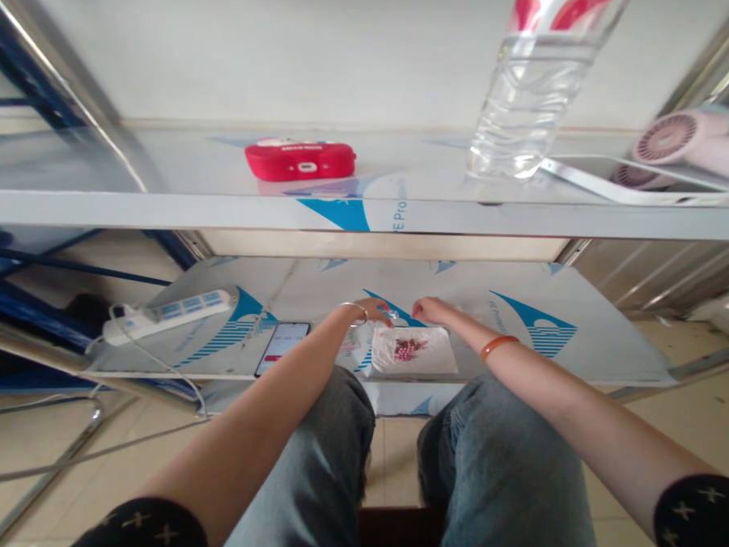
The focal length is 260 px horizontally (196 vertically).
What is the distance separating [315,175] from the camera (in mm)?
226

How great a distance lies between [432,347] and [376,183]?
1.554 ft

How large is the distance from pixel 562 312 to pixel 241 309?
0.790m

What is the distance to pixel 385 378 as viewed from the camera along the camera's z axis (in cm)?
49.4

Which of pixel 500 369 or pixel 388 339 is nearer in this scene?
pixel 500 369

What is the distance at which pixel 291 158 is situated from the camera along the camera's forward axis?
0.693ft

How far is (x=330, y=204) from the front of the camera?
0.188 m

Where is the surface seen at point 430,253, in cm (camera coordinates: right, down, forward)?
(21.3, -8.2, 80.7)

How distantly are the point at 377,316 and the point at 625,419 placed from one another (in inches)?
13.59

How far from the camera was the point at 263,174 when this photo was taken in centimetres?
22.1

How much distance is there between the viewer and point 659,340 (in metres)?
1.041

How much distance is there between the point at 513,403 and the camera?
26.2 cm

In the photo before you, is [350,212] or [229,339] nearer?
[350,212]

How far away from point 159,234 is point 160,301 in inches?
11.35

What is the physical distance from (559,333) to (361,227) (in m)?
0.602

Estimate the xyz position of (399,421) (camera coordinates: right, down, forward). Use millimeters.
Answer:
(117, 652, 821)

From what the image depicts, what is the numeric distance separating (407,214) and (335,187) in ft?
0.211

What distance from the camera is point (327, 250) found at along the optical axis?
865 mm

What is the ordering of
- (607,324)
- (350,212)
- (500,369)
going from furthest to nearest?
(607,324), (500,369), (350,212)

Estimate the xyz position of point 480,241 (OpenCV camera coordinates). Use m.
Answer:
(0.368, -0.135, 0.788)

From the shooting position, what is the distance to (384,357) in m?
0.526

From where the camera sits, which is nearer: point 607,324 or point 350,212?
point 350,212

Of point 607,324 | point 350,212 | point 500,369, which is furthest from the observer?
point 607,324
